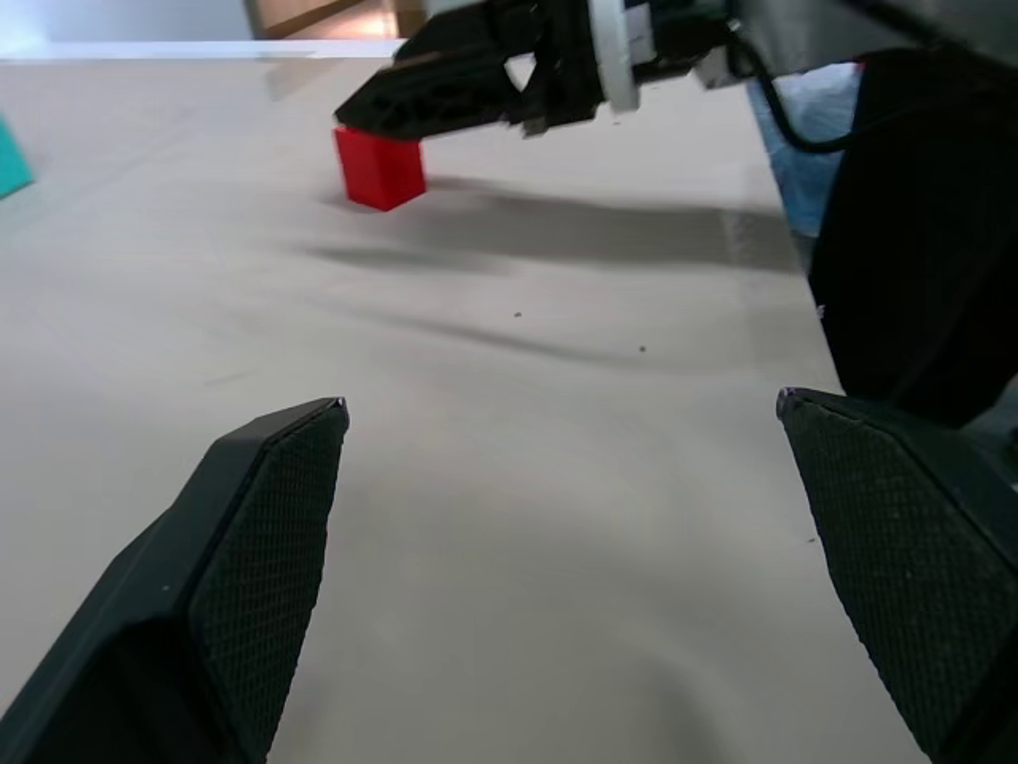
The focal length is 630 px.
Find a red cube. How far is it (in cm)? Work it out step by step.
Pixel: (380, 167)
Edges: (342, 171), (422, 160)
Span in the image = sqrt((422 - 342)^2 + (171 - 160)^2) = 81 px
Real span: about 4.0 cm
Distance from the camera = focal length * real span / span in the image = 630 * 4.0 / 81 = 31.1 cm
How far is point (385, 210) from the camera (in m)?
0.306
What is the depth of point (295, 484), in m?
0.079
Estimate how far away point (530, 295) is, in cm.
24.1
